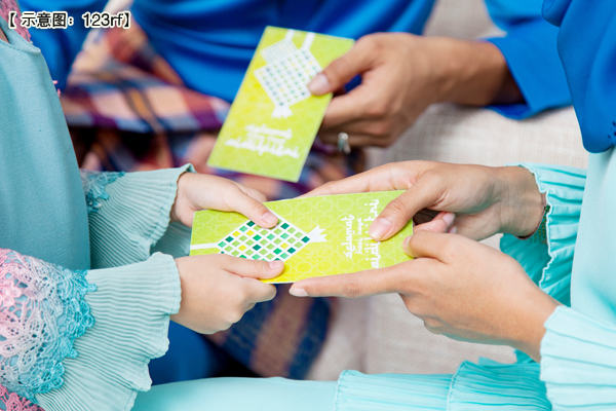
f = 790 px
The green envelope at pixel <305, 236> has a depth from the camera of 569 mm.
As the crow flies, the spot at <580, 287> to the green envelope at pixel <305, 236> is 197 mm.
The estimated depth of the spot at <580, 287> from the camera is 551 mm.
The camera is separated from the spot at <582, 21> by 518 mm.
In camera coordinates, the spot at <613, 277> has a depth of 512 mm.
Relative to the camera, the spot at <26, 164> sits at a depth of 542 mm.
